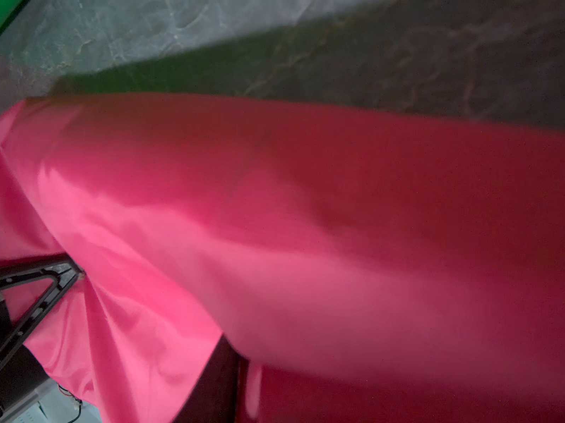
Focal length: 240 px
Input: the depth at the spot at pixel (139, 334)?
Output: 0.145 metres.
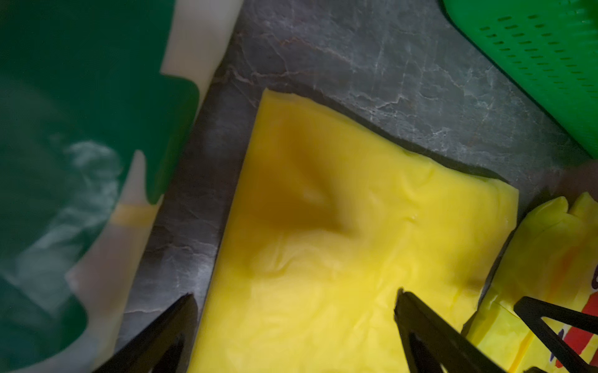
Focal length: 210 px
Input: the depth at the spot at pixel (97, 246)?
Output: 0.067 metres.
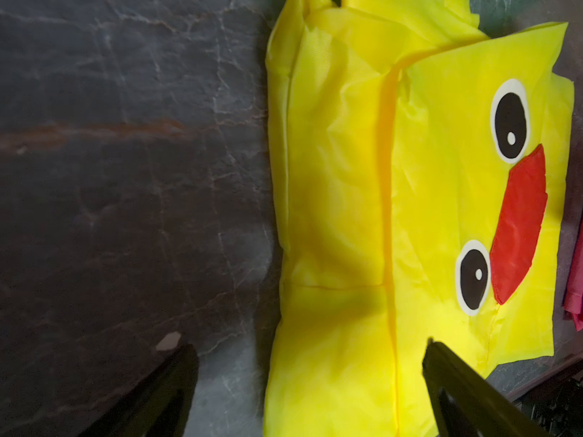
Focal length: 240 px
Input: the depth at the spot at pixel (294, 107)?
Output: 0.092 metres.
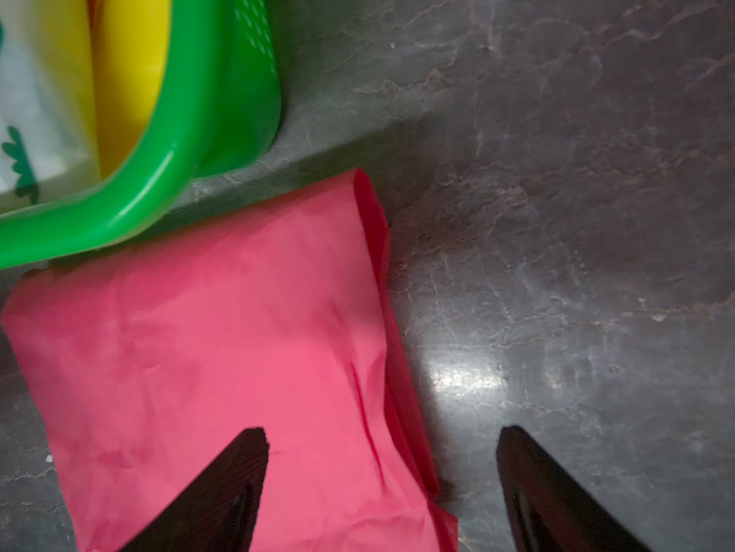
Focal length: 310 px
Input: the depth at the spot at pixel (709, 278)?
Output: 0.132 metres.
